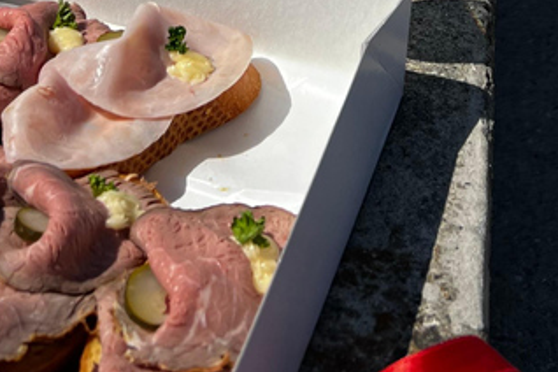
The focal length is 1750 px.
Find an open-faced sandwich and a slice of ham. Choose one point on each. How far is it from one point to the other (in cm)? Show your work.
Open-faced sandwich: pixel (134, 93), depth ≈ 70.2 cm
Slice of ham: pixel (150, 62), depth ≈ 71.3 cm
Gap in the image plane ≈ 1.3 cm
Depth gap = 71.3 − 70.2 = 1.1 cm
Distance = √(gap in the image plane² + depth gap²) = √(1.3² + 1.1²) = 1.7 cm
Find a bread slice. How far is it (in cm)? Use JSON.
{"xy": [190, 125], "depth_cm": 70.7}
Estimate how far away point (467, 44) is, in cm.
80.7
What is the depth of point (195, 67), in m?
0.715
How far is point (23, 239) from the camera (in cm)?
62.2
